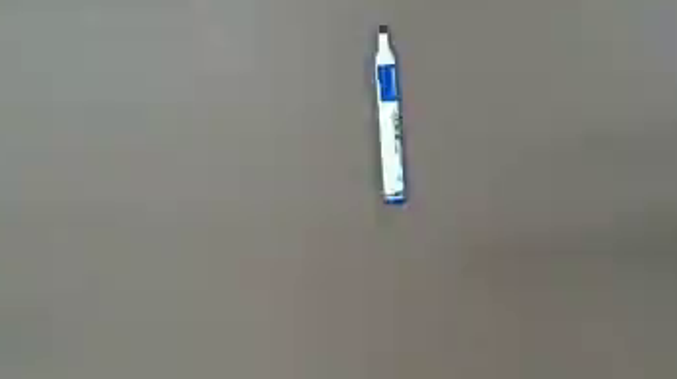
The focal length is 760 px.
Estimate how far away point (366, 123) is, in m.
0.587
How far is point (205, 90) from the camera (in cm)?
59.1
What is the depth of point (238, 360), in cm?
61.4
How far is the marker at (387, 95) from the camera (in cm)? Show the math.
Real size ≈ 13.8 cm
Endpoints: (384, 26), (394, 204)
Size in pixels = √((394 - 384)² + (204 - 26)²) = 178 px
Distance from the camera = focal length · real size / size in pixels = 760 · 13.8 / 178 = 58.9 cm
